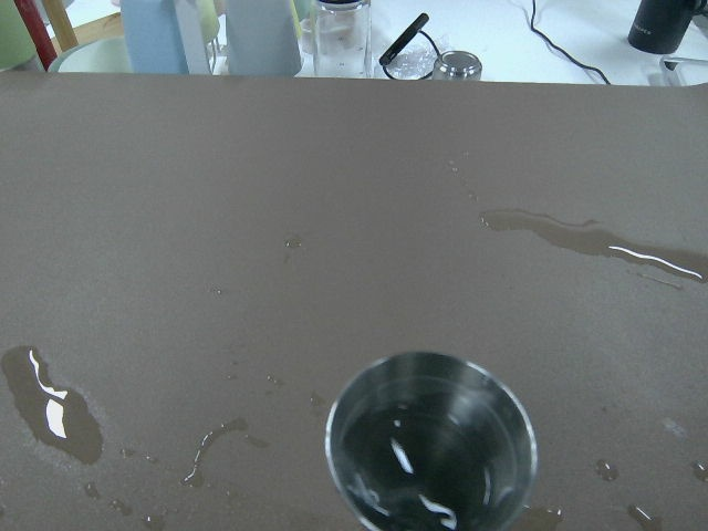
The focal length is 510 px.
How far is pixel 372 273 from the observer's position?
12.05 inches

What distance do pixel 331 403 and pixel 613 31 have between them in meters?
0.794

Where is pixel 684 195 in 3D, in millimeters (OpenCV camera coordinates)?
(228, -51, 355)

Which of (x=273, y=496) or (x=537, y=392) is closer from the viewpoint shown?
(x=273, y=496)

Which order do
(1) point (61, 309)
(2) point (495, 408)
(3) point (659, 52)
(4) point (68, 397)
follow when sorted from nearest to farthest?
1. (2) point (495, 408)
2. (4) point (68, 397)
3. (1) point (61, 309)
4. (3) point (659, 52)

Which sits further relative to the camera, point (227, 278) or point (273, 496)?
point (227, 278)

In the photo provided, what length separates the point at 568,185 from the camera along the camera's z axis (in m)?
0.363

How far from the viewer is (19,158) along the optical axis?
15.05 inches

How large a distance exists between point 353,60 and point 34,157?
0.292m

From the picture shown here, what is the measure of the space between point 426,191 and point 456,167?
0.121ft

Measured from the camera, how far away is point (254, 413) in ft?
0.806

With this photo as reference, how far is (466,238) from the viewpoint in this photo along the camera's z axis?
32.7 centimetres

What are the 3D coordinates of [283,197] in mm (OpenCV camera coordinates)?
(-49, -49, 353)

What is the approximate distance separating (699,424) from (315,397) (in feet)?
0.600

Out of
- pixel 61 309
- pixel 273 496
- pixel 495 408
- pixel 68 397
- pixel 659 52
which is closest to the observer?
pixel 495 408

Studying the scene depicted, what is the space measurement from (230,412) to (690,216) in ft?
1.037

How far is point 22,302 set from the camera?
29.1cm

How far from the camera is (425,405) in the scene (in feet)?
0.690

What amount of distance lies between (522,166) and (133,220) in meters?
0.275

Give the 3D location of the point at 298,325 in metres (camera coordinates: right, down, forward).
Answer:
(-0.031, 0.031, 0.280)

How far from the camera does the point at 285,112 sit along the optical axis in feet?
1.400

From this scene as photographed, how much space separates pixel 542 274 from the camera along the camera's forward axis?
0.306 meters
